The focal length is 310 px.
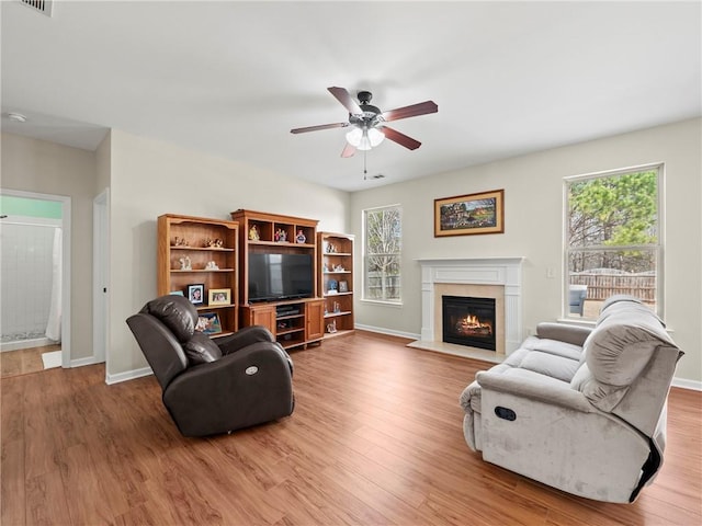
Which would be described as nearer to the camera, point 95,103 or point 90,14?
point 90,14

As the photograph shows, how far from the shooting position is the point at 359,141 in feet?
9.26

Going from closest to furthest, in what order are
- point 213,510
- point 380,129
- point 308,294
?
point 213,510 < point 380,129 < point 308,294

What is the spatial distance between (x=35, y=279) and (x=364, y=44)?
6.46m

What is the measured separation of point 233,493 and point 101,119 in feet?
12.1

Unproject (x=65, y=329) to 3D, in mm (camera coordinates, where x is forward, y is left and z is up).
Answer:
(3830, 3536, -821)

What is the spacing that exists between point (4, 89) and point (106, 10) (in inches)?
66.1

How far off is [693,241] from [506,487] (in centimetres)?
335

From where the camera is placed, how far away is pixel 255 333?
9.99 feet

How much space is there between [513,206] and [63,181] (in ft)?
19.4

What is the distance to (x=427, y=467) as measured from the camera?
77.6 inches

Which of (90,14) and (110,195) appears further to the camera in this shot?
(110,195)

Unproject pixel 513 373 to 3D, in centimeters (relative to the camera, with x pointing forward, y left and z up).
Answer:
(226, -119, -80)

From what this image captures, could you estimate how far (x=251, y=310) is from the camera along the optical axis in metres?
4.10

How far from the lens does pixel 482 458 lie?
2053 mm

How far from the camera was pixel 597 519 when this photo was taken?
157 cm

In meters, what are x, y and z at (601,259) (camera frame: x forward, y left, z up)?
(3.81, -3.09, 0.05)

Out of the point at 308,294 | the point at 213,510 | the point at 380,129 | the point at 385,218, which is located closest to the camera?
the point at 213,510

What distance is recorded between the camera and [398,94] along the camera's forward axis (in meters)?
2.74

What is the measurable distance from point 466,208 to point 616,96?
2.25 meters

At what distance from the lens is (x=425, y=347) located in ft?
15.6

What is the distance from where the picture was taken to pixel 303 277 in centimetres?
504
